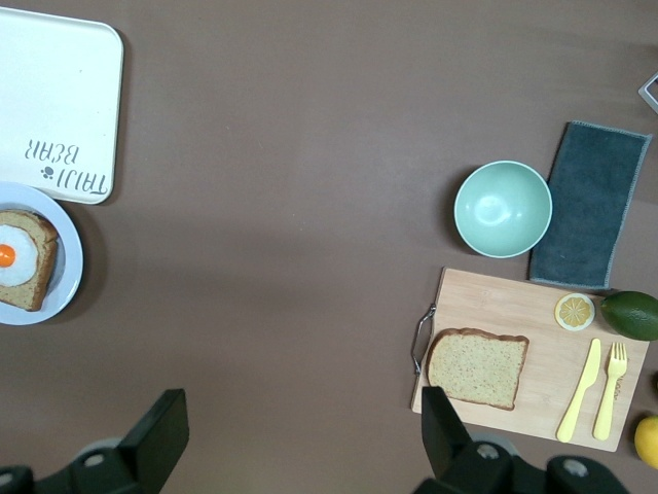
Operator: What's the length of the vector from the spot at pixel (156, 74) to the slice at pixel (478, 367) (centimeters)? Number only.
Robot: 65.7
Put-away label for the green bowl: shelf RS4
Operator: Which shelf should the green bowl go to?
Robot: Shelf RS4
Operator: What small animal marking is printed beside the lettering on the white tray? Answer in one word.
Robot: Pawprint
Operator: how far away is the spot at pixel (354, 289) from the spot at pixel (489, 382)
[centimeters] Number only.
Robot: 25.5
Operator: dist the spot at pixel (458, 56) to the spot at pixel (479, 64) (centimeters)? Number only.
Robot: 3.3
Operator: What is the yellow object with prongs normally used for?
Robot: It is normally used for picking up and eating food.
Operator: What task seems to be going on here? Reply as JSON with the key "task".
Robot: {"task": "preparing or setting out a meal"}
